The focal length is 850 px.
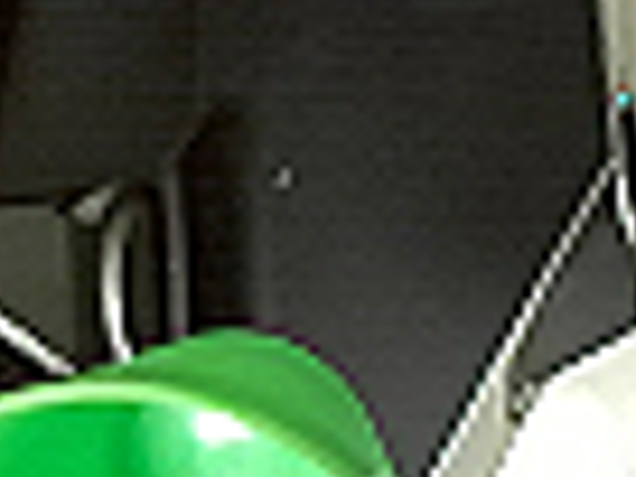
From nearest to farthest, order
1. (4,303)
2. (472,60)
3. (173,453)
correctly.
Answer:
(173,453) < (4,303) < (472,60)

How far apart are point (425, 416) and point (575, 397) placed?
33.6cm

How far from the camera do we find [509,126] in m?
0.44

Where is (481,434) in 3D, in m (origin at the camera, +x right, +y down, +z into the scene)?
(0.086, 0.104, 0.450)

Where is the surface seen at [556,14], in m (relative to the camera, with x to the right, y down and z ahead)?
(0.122, -0.115, 0.441)

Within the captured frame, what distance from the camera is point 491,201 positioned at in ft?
1.42

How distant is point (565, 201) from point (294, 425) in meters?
0.32

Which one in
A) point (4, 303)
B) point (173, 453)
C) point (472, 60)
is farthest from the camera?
point (472, 60)

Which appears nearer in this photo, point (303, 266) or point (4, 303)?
point (4, 303)

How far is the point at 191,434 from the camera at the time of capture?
186 mm

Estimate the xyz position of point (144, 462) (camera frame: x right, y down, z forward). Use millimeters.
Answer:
(-39, 50, 186)

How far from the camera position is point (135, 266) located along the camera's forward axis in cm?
42.0

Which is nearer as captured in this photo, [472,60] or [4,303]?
[4,303]

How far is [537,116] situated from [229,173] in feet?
0.55

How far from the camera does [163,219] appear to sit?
1.446 ft

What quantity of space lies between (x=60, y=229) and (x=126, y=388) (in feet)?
0.87

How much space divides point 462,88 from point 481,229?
77mm

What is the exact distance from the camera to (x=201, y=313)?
0.46 metres

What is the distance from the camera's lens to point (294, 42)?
48.1 centimetres

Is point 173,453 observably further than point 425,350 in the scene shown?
No

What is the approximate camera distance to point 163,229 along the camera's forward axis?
44.0cm

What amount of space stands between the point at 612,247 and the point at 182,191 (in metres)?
0.22

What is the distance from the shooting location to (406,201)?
444 mm
